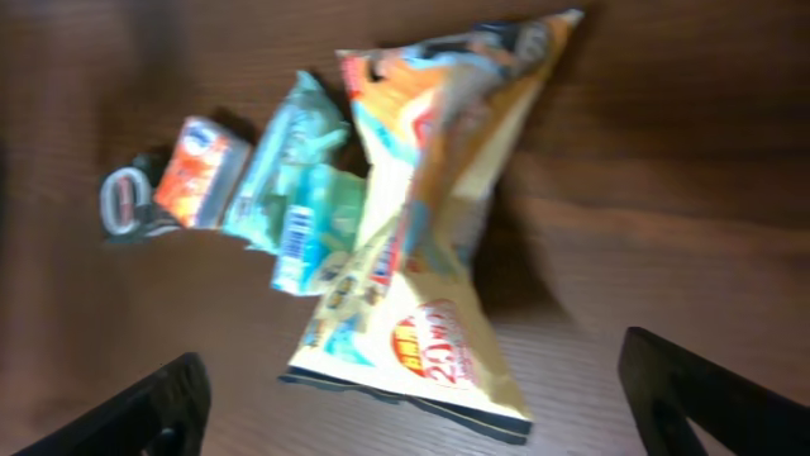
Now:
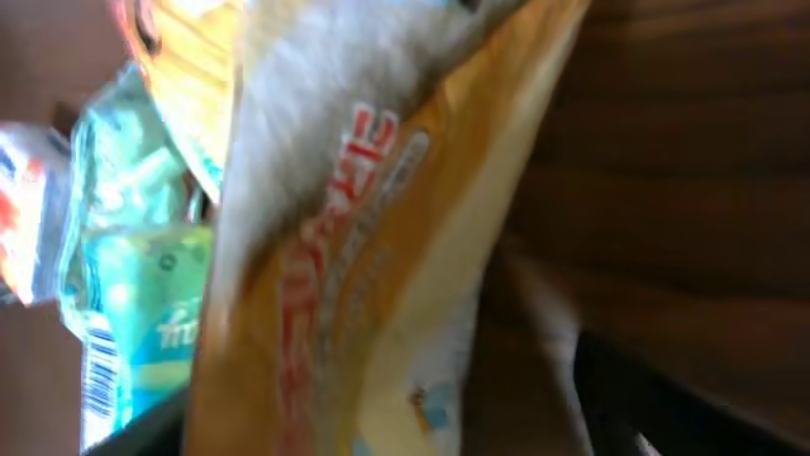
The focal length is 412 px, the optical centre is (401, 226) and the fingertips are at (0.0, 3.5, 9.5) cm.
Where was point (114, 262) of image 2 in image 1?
[320, 176]
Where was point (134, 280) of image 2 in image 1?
[327, 187]
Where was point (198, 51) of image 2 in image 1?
[410, 82]
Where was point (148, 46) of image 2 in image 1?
[376, 79]
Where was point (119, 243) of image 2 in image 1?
[322, 169]
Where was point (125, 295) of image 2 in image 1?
[322, 193]
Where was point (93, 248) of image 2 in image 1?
[307, 171]
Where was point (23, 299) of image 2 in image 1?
[190, 224]
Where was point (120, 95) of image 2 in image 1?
[310, 104]
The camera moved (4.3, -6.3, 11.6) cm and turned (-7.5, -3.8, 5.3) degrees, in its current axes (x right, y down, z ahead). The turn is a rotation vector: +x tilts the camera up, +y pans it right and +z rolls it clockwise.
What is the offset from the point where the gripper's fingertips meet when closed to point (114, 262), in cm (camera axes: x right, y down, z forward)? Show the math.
Match in image 1: (320, 176)
Lens distortion: small
With the camera's turn undone = (320, 176) rotated by (7.5, 3.8, -5.3) degrees = (340, 128)
Disparity in x = 340 - 114 = 226 px
Pixels from centre = 340 - 401 = -61 px
Depth = (focal length · move right - pixels from centre · move ahead) / disparity = (412 · 4.3 - (-61) · 11.6) / 226 = (1771.6 - (-707.6)) / 226 = 2479.2 / 226 = 11.0 cm
Right of the camera = (x - centre x) · depth / focal length = (114 - 401) · 11.0 / 412 = -7.7 cm
Down from the camera = (y - centre y) · depth / focal length = (262 - 226) · 11.0 / 412 = 1.0 cm
From the fingertips = (right, down, depth) - fingertips = (-7.7, 1.0, 11.0) - (0.0, 3.5, 9.5) = (-7.7, -2.5, 1.5) cm
Between the fingers? no
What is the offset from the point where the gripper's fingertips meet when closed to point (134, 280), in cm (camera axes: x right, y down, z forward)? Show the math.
Match in image 1: (327, 187)
Lens distortion: small
With the camera's turn undone = (327, 187) rotated by (7.5, 3.8, -5.3) degrees = (348, 138)
Disparity in x = 348 - 134 = 214 px
Pixels from centre = 348 - 401 = -53 px
Depth = (focal length · move right - pixels from centre · move ahead) / disparity = (412 · 4.3 - (-53) · 11.6) / 214 = (1771.6 - (-614.8)) / 214 = 2386.4 / 214 = 11.2 cm
Right of the camera = (x - centre x) · depth / focal length = (134 - 401) · 11.2 / 412 = -7.3 cm
Down from the camera = (y - centre y) · depth / focal length = (280 - 226) · 11.2 / 412 = 1.5 cm
From the fingertips = (right, down, depth) - fingertips = (-7.3, 1.5, 11.2) - (0.0, 3.5, 9.5) = (-7.3, -2.0, 1.7) cm
Between the fingers? no
